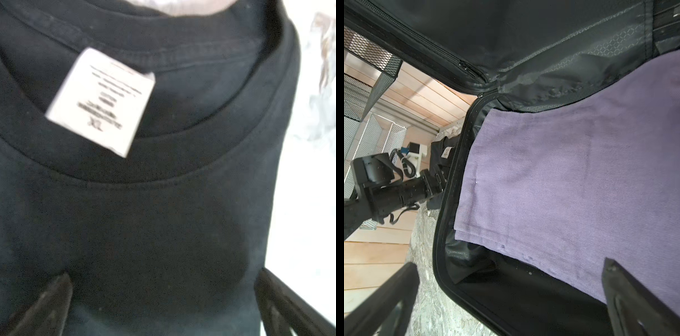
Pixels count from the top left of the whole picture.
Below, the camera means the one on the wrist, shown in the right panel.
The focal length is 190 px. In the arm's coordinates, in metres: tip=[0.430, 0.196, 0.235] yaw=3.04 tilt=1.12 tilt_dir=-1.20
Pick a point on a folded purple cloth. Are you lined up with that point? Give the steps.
Folded purple cloth: pixel (600, 159)
Going straight down, the gripper lands at: (607, 266)
Offset right in the image ≈ 0.020 m (as if seen from straight overhead; perspective puts the point's pixel left of the landing spot)
Offset up in the image ≈ 0.110 m
Image right, in the arm's axes = (cos(yaw), sin(yaw)) = (cos(3.04), sin(3.04)) = (-0.995, 0.101)
Image up, in the arm's axes = (-sin(yaw), cos(yaw)) = (-0.101, -0.995)
Move = offset right × image right + offset up × image up = 0.020 × (-0.995, 0.101) + 0.110 × (-0.101, -0.995) = (-0.031, -0.107) m
Target = tip + move = (0.430, 0.196) + (-0.031, -0.107) = (0.399, 0.089) m
Distance to move = √((-0.031)² + (-0.107)²) = 0.111 m
Lined up (within 0.02 m)? 0.111 ≥ 0.02, so no
